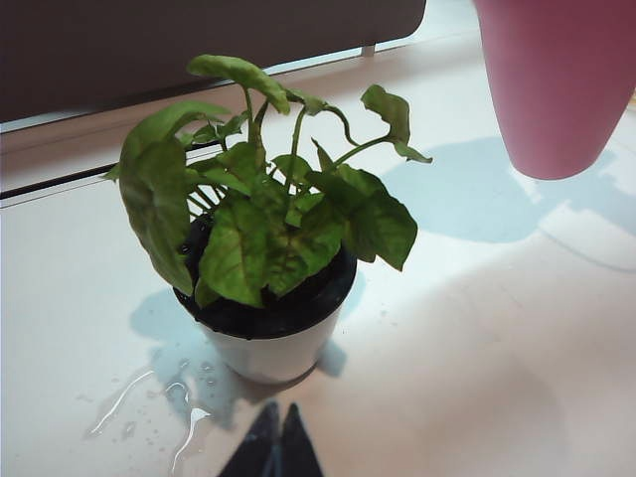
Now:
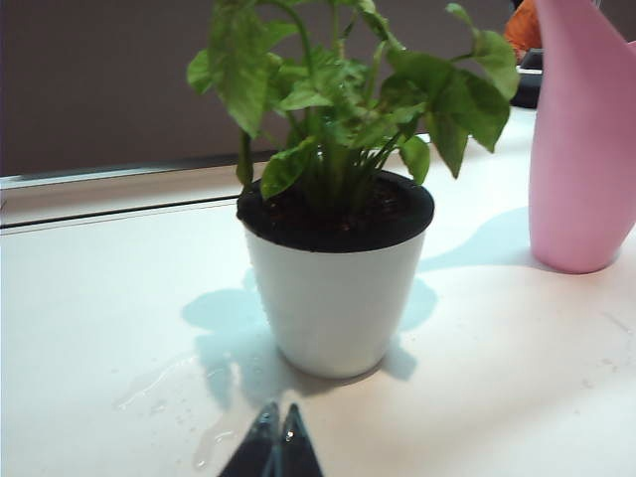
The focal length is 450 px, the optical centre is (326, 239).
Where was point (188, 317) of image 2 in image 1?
[136, 326]
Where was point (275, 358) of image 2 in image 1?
[225, 368]
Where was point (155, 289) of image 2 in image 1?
[99, 294]
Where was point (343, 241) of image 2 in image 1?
[275, 325]
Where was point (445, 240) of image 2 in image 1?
hidden
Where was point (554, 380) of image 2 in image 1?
[454, 363]
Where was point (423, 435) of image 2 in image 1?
[350, 431]
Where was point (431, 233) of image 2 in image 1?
hidden
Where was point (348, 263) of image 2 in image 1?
[281, 341]
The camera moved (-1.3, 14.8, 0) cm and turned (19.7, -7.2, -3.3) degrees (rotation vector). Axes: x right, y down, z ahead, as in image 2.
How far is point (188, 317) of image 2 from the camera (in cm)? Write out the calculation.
Same point in image 1: (136, 326)
Lens distortion: small
Without the rotation = (136, 326) rotated by (-19.7, 7.2, 3.3) degrees = (170, 485)
Shift in y = 485 - 317 = 168 px
Pixels from centre = 485 - 239 = 246 px
Depth = (focal length × move down - pixels from centre × move ahead) / shift = (450 × 14.8 - 246 × 0) / 168 = (6660 - 0) / 168 = 6660 / 168 = 39.6 cm
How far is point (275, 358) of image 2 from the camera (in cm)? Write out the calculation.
Same point in image 1: (225, 368)
Lens distortion: small
Without the rotation = (225, 368) rotated by (-19.7, 7.2, 3.3) degrees = (258, 551)
Shift in y = 551 - 358 = 193 px
Pixels from centre = 551 - 239 = 312 px
Depth = (focal length × move down - pixels from centre × move ahead) / shift = (450 × 14.8 - 312 × 0) / 193 = (6660 - 0) / 193 = 6660 / 193 = 34.5 cm
